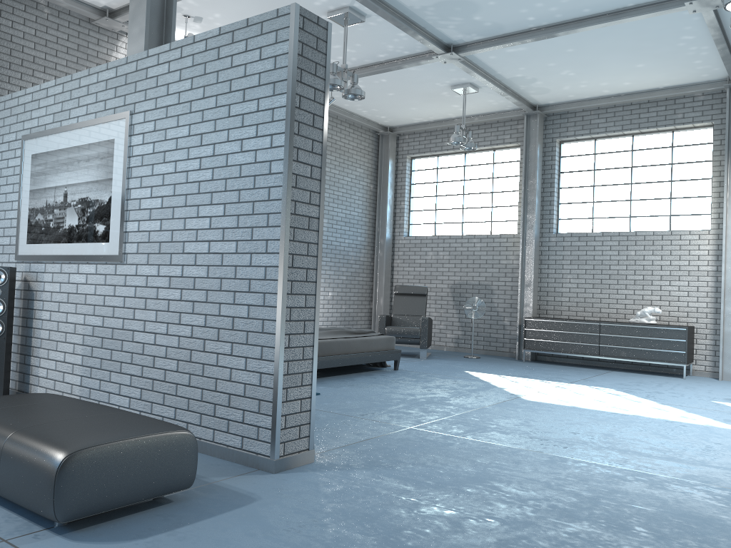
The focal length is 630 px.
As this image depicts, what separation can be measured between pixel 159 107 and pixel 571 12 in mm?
4676

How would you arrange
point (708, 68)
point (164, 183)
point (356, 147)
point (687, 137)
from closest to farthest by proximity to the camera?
point (164, 183) < point (708, 68) < point (687, 137) < point (356, 147)

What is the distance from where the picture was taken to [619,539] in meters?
2.59

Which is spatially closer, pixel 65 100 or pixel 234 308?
pixel 234 308

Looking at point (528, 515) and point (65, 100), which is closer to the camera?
point (528, 515)

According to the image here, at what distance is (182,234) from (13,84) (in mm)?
4057

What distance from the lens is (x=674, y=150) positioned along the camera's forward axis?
917 cm

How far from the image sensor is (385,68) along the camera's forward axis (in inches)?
326

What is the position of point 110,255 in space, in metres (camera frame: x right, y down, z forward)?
(-1.72, -0.12, 4.28)

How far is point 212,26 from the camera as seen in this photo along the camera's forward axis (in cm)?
741

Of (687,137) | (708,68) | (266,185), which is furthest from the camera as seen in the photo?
(687,137)

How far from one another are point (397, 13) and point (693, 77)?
170 inches

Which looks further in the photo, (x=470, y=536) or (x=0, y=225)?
(x=0, y=225)

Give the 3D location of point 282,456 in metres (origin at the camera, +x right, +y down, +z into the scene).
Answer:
(-0.44, 0.97, 3.37)

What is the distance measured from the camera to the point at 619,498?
3140mm

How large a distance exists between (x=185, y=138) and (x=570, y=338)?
22.8 feet

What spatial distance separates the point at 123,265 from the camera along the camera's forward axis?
421cm

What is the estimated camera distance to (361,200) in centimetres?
1140

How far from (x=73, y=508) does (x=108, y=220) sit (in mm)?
2381

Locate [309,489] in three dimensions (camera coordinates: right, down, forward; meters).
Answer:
(-0.27, 1.05, 3.08)

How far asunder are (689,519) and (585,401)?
3.30 metres

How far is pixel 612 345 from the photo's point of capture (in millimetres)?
8839

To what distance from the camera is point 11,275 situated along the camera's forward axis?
4774 millimetres
